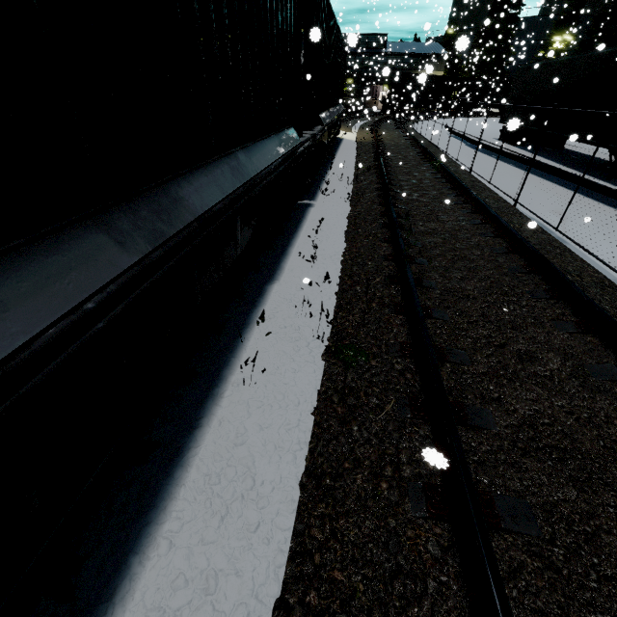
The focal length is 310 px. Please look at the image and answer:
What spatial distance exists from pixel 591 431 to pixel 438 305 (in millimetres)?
1877

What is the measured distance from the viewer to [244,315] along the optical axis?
11.6 feet

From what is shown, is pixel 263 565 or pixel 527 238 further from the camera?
pixel 527 238

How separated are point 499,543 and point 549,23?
78609mm

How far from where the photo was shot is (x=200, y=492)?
6.66 feet

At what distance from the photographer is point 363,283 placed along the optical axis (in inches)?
172

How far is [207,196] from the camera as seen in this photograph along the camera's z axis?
2260 millimetres

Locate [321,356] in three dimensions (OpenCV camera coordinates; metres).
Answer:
(0.14, 0.50, 3.25)

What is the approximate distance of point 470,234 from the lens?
596 centimetres

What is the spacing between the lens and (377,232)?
5875mm

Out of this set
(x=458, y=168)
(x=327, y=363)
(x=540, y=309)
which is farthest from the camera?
(x=458, y=168)

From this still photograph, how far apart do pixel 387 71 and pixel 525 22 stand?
7134cm

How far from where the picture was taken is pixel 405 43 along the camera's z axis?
56125mm

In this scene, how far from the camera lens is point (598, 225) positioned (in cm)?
801

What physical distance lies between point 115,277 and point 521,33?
260 feet

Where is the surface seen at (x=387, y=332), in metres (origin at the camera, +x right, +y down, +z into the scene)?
(0.88, 0.26, 3.44)

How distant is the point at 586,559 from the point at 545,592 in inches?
14.7

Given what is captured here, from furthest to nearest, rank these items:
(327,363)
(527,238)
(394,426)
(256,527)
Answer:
(527,238) > (327,363) > (394,426) > (256,527)

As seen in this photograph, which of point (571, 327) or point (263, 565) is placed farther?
point (571, 327)

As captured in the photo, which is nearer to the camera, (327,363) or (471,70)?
(327,363)

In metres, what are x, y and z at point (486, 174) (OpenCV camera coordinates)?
(7.11, -5.34, 12.33)

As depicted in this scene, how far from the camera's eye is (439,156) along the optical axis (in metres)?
13.5

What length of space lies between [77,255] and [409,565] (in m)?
2.31
